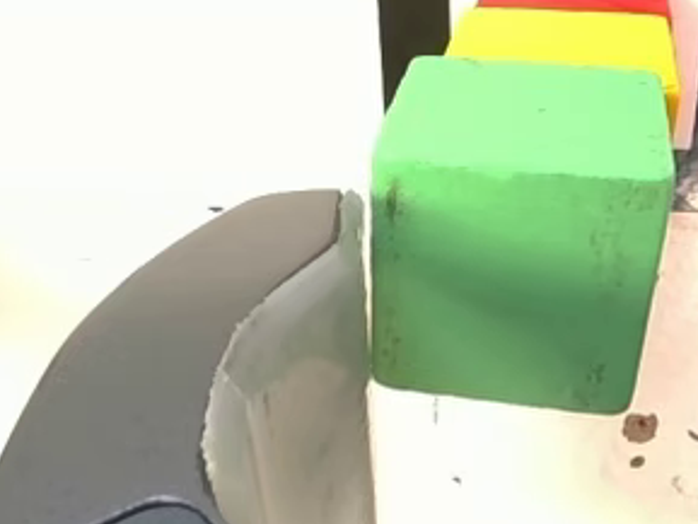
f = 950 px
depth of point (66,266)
30.6 cm
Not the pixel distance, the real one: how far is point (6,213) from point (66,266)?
2.5 cm
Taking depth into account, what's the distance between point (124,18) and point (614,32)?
13.5 cm
